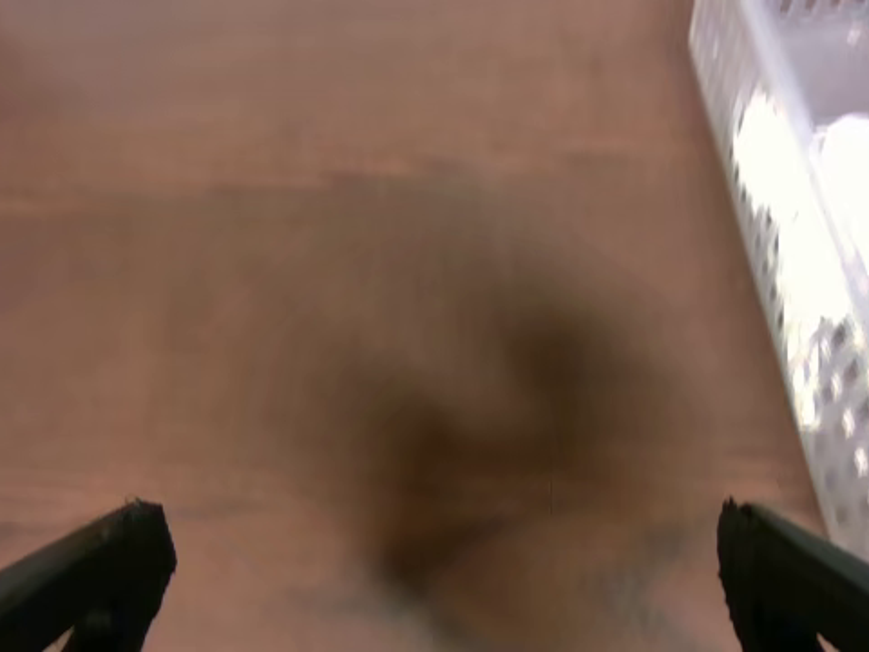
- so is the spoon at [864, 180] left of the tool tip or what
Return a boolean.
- false
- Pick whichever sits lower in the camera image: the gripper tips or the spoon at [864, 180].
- the gripper tips
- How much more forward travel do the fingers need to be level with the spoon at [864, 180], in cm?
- 22.3 cm
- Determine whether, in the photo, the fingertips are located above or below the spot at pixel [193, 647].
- above
